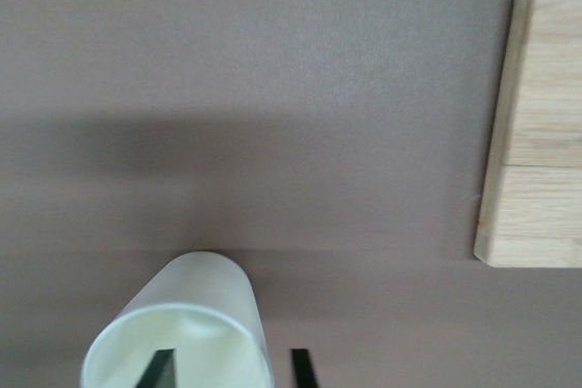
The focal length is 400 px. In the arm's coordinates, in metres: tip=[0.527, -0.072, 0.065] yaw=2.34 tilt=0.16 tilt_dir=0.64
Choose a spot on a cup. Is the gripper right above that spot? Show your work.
Cup: at (225, 368)
Going straight down, the gripper lands at: (241, 291)
Offset right in the picture ~ -0.007 m
Offset up in the picture ~ -0.027 m
Picture right, in the arm's axes = (cos(yaw), sin(yaw)) = (cos(2.34), sin(2.34)) = (-0.696, 0.718)
Picture up, in the arm's axes = (-sin(yaw), cos(yaw)) = (-0.718, -0.696)
Move = offset right * picture right + offset up * picture up = -0.007 * (-0.696, 0.718) + (-0.027) * (-0.718, -0.696) = (0.024, 0.014) m
Target = tip + move = (0.527, -0.072) + (0.024, 0.014) = (0.551, -0.058) m
Length of the move = sqrt(0.024**2 + 0.014**2) = 0.028 m
Lined up (within 0.02 m)? 0.028 >= 0.02, so no
